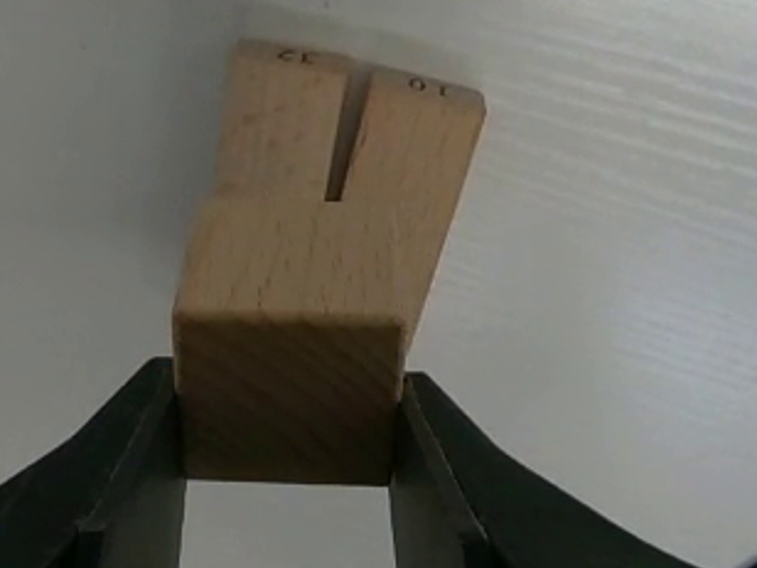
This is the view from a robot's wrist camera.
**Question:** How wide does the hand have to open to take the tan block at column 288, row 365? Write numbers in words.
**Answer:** three centimetres

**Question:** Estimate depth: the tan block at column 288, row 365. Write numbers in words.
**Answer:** twelve centimetres

